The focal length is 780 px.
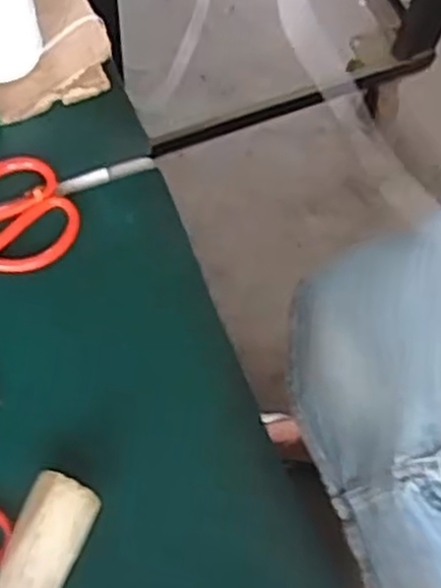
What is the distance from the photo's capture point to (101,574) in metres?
0.519

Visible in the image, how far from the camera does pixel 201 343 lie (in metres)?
0.602

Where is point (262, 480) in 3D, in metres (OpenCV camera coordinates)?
(0.028, 0.132, 0.561)

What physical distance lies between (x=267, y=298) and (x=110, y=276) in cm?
80.6

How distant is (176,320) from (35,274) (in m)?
0.116

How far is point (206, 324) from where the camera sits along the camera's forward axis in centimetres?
61.0

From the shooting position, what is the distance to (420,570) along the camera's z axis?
543mm

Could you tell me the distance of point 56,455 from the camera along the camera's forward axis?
1.788 feet

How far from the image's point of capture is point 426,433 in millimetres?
482

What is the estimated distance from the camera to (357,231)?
1482mm

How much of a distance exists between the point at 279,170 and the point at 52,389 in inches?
37.32

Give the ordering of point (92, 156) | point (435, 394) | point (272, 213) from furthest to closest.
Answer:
point (272, 213) → point (92, 156) → point (435, 394)

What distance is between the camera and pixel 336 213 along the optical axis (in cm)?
147.5

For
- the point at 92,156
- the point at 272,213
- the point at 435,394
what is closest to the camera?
the point at 435,394

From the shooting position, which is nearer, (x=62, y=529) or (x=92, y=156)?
(x=62, y=529)

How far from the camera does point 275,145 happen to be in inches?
56.20

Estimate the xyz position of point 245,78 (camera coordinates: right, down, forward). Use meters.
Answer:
(0.043, -0.401, 1.474)

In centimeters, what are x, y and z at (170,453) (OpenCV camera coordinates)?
(-3.6, 11.3, 55.5)

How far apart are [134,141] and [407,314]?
0.898 ft

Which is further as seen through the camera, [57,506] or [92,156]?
[92,156]

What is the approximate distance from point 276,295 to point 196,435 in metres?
0.850

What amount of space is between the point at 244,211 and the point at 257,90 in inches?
9.43
